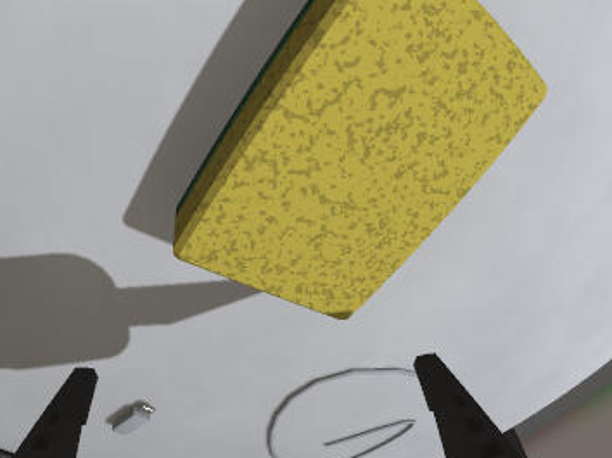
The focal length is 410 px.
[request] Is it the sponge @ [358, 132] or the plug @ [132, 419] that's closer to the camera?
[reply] The sponge
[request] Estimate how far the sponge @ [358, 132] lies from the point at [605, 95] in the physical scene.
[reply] Approx. 0.128 m
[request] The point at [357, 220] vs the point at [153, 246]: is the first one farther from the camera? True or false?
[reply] False
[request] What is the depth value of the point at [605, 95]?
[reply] Approx. 0.138 m
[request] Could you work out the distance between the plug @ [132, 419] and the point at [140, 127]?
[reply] Approx. 0.160 m
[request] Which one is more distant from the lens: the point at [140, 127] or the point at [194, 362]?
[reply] The point at [194, 362]
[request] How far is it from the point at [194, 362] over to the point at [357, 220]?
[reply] Approx. 0.112 m
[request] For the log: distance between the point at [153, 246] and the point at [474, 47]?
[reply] Approx. 0.119 m
